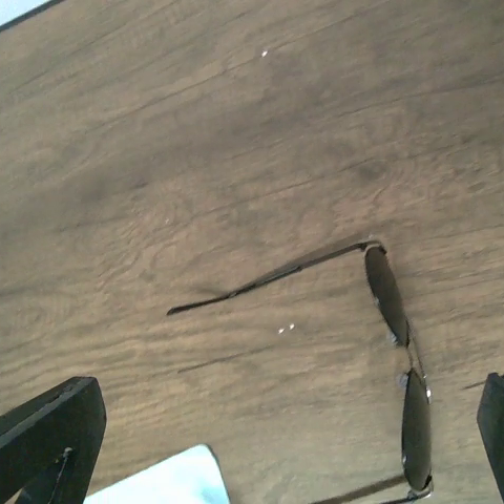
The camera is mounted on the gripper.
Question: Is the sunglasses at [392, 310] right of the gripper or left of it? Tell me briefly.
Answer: Right for the sunglasses at [392, 310].

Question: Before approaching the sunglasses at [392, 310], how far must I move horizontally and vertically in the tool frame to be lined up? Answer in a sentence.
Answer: You'd move 57mm right and 54mm down.

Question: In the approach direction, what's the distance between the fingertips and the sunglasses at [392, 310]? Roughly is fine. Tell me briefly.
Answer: Around 122mm forward.

